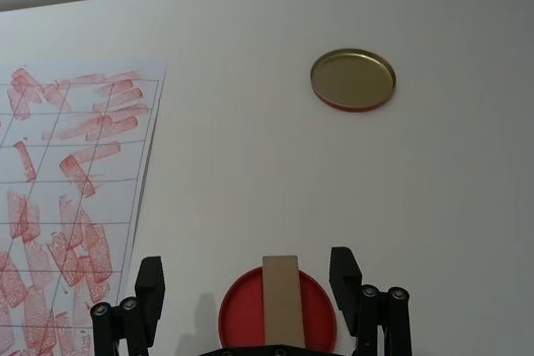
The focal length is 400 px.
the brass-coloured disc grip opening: 2.6 inches
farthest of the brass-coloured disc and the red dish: the brass-coloured disc
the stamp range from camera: 7.7 inches
